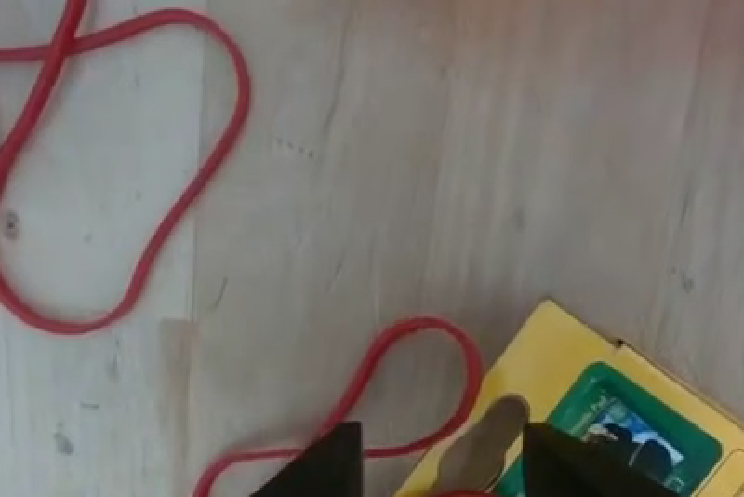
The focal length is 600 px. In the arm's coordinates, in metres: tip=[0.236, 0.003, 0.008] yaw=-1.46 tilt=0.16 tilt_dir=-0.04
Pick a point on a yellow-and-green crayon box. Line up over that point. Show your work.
Yellow-and-green crayon box: at (692, 432)
Going straight down, the gripper lands at: (430, 413)
Gap right in the picture ≈ 0.053 m
Gap up in the picture ≈ -0.003 m
Picture right, in the arm's axes = (cos(yaw), sin(yaw)) = (cos(-1.46), sin(-1.46)) = (0.111, -0.994)
Picture up, in the arm's axes = (-sin(yaw), cos(yaw)) = (0.994, 0.111)
Move = gap right × picture right + gap up × picture up = 0.053 × (0.111, -0.994) + (-0.003) × (0.994, 0.111) = (0.003, -0.053) m
New position = tip + move = (0.236, 0.003) + (0.003, -0.053) = (0.239, -0.050) m
Distance to move = √(0.003² + (-0.053)²) = 0.053 m
Lined up to begin with (within 0.02 m)? 0.053 ≥ 0.02, so no
